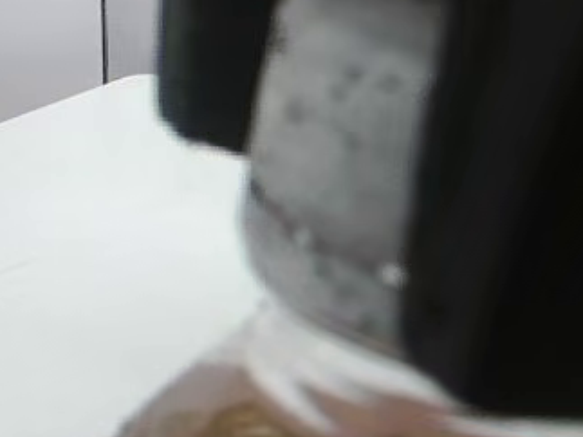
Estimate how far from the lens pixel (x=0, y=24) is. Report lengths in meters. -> That's 0.594 m.
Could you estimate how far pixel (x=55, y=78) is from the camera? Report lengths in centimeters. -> Approximately 64.6 cm.
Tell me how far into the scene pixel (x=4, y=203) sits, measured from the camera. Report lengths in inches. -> 16.9 in or so.
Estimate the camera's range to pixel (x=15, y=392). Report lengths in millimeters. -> The depth is 302 mm.
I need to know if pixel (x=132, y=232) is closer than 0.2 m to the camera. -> No.
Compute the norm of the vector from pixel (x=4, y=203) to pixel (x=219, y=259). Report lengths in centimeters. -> roughly 11.2 cm
